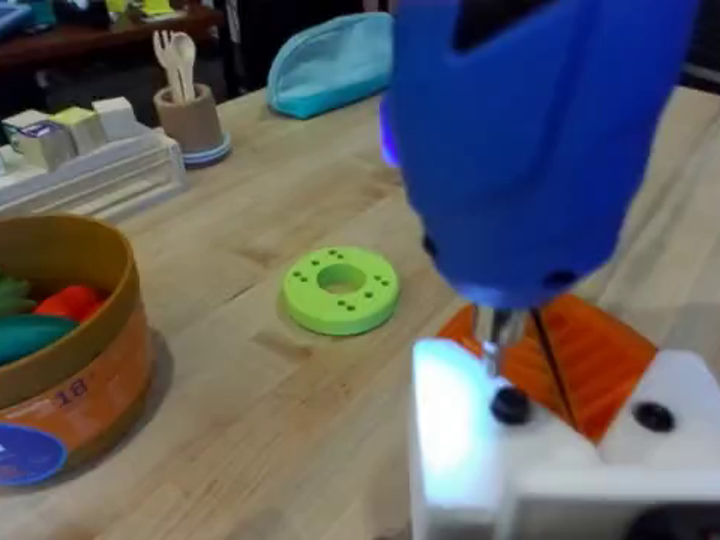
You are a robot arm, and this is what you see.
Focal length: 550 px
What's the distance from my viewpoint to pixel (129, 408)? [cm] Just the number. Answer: 32.4
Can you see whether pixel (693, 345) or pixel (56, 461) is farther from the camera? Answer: pixel (693, 345)
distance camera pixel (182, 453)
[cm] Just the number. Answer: 32.5
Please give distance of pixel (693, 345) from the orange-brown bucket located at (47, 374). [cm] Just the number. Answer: 41.3
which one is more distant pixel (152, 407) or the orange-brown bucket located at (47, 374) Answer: pixel (152, 407)
